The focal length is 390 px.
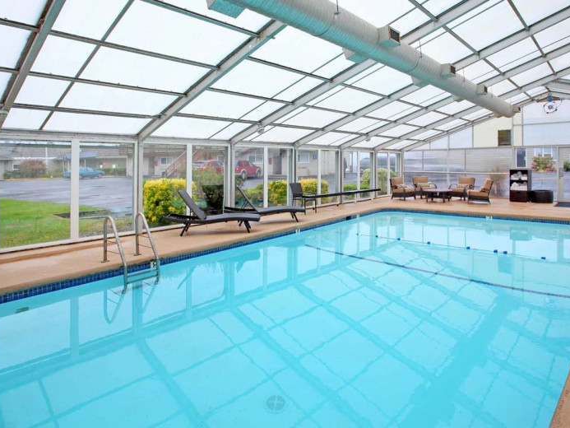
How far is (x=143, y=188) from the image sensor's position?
332 inches

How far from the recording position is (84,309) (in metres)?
4.66

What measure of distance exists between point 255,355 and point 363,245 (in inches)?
195

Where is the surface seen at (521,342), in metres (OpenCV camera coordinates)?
(2.16, 1.18, 3.52)

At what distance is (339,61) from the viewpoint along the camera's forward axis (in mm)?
7041

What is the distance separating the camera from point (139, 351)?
356cm

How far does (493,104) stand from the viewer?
10.5 metres

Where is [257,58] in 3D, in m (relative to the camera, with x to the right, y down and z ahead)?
(-0.42, -2.45, 6.21)

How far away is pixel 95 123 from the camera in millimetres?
6946

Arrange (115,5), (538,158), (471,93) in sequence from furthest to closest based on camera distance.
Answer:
(538,158), (471,93), (115,5)

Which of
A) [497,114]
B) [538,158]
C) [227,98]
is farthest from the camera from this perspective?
[538,158]

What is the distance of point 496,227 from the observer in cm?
987

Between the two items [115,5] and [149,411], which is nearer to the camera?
[149,411]

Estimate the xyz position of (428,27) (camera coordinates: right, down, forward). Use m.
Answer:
(2.47, -3.21, 6.68)

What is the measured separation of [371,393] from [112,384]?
6.35 feet

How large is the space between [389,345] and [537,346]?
130 centimetres

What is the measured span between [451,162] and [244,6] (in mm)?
14295

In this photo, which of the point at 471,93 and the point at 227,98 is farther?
the point at 471,93

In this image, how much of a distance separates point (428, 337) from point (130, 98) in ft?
18.6

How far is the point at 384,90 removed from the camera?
9.15m

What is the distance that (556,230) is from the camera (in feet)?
30.7

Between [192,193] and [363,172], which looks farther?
[363,172]

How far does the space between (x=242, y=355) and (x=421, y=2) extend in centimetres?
566
